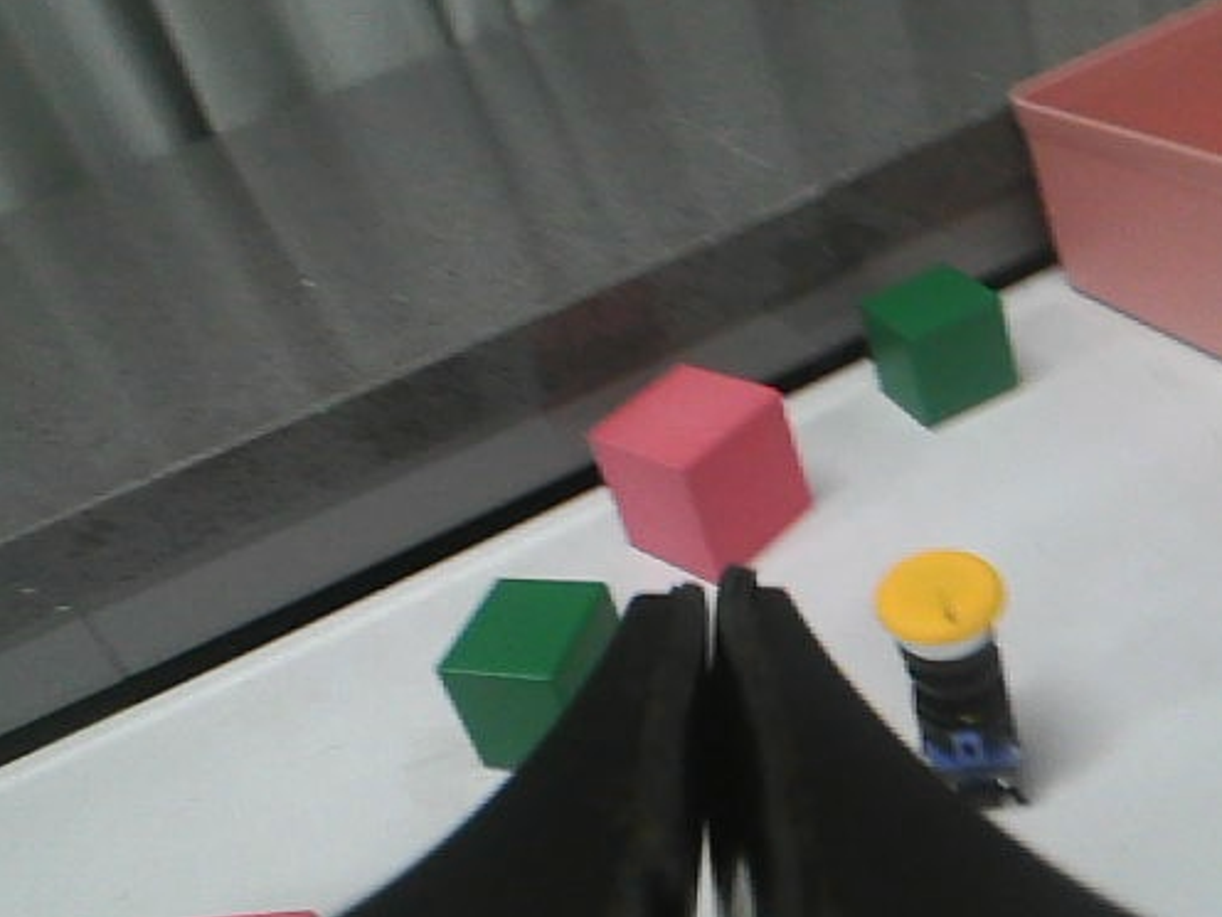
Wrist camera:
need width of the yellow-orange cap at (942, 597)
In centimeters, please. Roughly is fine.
Close to 4 centimeters.
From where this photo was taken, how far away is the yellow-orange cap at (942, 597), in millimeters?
Looks like 344 millimeters.
